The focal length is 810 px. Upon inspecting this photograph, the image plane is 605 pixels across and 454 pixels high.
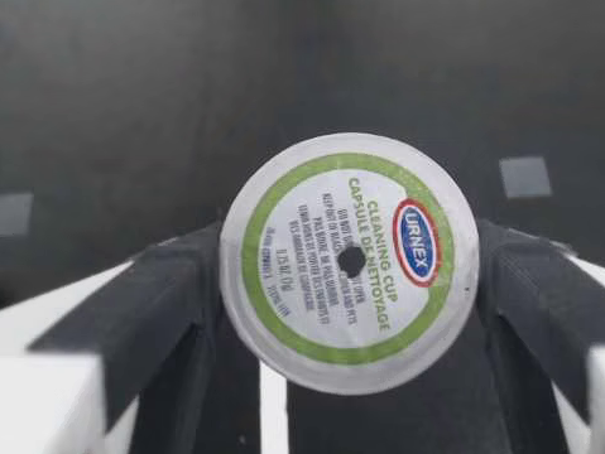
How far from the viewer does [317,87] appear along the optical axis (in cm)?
35.3

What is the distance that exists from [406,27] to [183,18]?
0.340 ft

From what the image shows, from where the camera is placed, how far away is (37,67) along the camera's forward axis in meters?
0.37

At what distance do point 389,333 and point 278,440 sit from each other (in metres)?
0.18

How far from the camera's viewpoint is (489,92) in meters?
0.34

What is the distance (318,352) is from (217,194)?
0.716 feet

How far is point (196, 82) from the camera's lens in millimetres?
360

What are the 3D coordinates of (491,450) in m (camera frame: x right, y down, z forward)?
(0.065, 0.077, 0.274)

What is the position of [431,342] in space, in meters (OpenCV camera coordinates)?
(0.019, 0.017, 0.117)

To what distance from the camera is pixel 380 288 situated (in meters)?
0.12

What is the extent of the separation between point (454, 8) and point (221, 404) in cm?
20.8

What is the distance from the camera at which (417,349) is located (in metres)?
0.12

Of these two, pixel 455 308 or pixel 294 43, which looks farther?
pixel 294 43

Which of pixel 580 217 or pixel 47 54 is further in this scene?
pixel 47 54

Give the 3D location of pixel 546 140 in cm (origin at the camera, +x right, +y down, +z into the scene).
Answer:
(10.2, -3.6, 33.1)

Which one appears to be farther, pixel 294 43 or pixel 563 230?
pixel 294 43

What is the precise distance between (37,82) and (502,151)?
207 mm

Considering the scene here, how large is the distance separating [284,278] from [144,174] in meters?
0.23

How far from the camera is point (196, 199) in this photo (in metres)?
0.33

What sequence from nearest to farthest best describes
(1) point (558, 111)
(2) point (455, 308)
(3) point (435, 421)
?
(2) point (455, 308)
(3) point (435, 421)
(1) point (558, 111)

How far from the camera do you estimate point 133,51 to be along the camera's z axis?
371mm

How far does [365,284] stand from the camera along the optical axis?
0.390ft

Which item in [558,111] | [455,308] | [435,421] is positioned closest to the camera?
[455,308]
